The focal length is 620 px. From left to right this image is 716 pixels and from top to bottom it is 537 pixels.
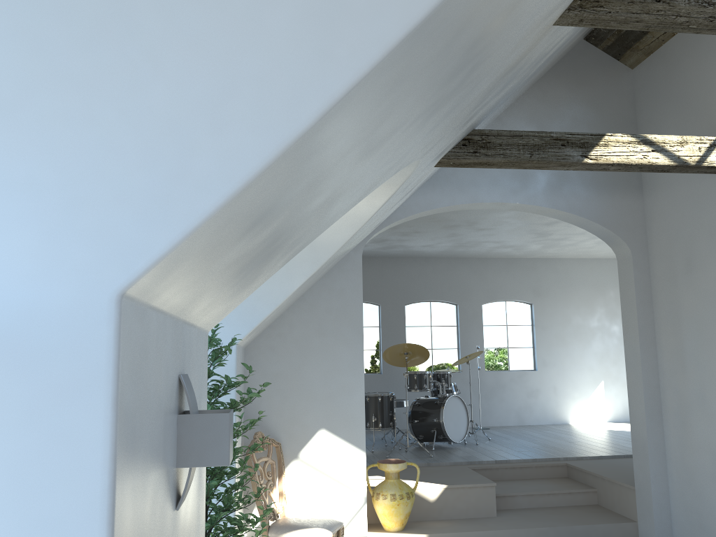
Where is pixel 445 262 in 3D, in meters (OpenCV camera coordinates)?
(1.55, -0.11, 10.98)

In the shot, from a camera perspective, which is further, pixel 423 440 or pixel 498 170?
pixel 423 440

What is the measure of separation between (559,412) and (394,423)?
13.3 feet

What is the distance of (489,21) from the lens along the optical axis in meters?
1.44

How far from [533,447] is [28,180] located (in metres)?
8.08

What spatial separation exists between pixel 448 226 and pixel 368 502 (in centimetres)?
390

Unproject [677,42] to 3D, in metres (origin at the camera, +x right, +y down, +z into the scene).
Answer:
(2.81, -1.99, 5.46)

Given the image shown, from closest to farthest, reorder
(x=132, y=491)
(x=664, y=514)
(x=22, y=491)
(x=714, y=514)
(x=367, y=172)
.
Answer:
1. (x=22, y=491)
2. (x=132, y=491)
3. (x=367, y=172)
4. (x=714, y=514)
5. (x=664, y=514)

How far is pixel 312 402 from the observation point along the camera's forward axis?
17.2ft

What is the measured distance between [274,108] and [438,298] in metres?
10.0

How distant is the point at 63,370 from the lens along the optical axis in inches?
36.6

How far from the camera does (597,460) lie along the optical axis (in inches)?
286

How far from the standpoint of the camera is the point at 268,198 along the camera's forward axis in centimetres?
119

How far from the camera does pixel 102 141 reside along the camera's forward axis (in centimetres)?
96

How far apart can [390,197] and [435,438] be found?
208 inches

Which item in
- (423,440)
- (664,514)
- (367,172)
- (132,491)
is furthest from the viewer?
(423,440)

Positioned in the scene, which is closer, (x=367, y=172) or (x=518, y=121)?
(x=367, y=172)

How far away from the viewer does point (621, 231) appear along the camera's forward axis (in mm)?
5874

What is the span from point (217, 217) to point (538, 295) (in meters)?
10.7

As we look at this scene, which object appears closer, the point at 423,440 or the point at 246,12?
the point at 246,12

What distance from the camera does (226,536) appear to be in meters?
3.27

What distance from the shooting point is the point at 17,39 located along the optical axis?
0.92 metres

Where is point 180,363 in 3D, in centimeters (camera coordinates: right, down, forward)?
(-45, 24, 157)
